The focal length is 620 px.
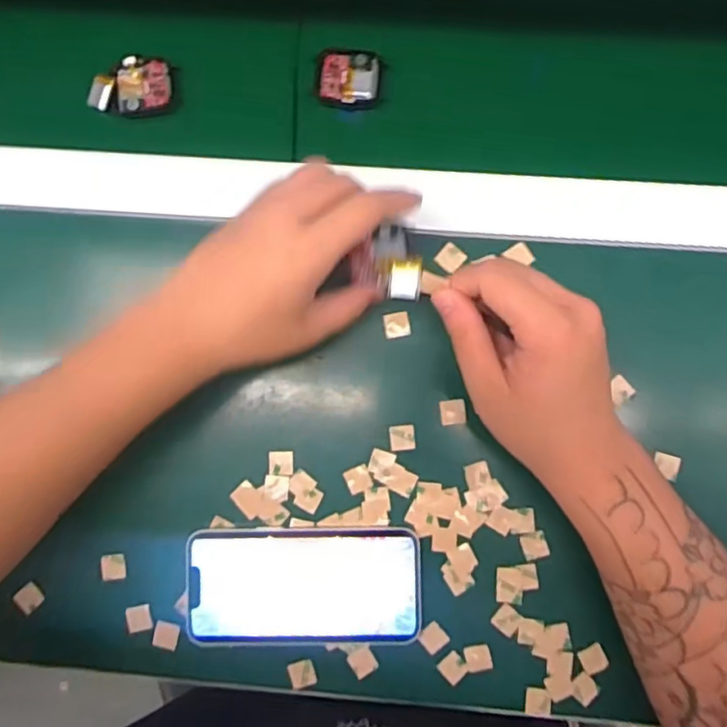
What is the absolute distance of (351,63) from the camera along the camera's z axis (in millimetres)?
410

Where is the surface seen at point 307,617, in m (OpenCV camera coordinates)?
(-0.036, 0.162, 0.396)

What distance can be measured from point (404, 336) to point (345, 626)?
0.189 metres

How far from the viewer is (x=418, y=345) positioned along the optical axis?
401 millimetres

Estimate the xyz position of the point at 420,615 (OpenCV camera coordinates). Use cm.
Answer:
(3.6, 15.9, 39.1)

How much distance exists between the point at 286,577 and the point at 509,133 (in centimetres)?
38.9

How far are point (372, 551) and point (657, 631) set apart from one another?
6.51 inches

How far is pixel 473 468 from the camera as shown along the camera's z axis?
39.6cm

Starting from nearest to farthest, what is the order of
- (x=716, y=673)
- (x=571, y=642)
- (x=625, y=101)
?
(x=716, y=673) < (x=571, y=642) < (x=625, y=101)

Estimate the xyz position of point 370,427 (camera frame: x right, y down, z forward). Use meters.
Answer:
(0.005, 0.042, 0.403)

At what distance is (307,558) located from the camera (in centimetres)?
39.6

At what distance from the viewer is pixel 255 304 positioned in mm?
323

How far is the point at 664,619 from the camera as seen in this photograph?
0.324 metres

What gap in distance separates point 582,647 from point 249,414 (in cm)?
25.9

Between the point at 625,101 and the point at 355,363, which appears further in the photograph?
the point at 625,101

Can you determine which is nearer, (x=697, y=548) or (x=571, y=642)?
(x=697, y=548)

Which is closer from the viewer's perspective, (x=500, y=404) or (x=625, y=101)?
(x=500, y=404)

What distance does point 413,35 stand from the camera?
19.52 inches

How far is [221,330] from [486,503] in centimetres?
19.8

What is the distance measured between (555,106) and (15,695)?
4.435ft

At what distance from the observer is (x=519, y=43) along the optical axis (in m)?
0.496

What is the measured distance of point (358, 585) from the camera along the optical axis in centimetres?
39.4

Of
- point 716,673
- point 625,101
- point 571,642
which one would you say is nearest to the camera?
point 716,673
